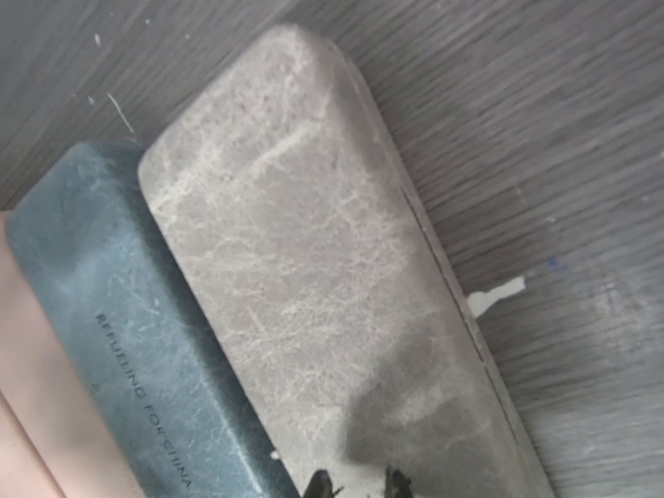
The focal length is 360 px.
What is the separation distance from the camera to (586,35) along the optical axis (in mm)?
83

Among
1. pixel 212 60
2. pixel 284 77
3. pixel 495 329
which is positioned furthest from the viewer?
pixel 212 60

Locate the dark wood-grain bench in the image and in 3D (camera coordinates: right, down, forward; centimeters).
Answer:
[652, 122], at (7.6, -2.8, 8.0)

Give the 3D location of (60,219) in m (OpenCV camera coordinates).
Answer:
(-0.088, -0.008, 0.131)

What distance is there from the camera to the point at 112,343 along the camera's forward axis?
5.27 inches

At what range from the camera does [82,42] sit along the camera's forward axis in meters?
0.156

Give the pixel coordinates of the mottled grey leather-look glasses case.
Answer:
(314, 268)

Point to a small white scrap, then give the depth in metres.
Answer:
(496, 293), 0.104 metres

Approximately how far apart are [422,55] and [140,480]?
17.5 cm

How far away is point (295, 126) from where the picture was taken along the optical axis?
0.281 ft

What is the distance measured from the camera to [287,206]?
0.296 feet

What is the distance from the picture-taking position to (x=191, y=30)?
0.435ft

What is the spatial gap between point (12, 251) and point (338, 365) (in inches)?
5.43

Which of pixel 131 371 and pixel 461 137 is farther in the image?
pixel 131 371

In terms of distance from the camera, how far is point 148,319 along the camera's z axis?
12.2 centimetres

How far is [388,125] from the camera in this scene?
0.109 m

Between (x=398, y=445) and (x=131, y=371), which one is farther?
(x=131, y=371)

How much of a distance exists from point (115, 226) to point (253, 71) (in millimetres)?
65

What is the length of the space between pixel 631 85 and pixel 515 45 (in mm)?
28

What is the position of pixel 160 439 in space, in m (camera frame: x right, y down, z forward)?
(-0.062, 0.065, 0.135)
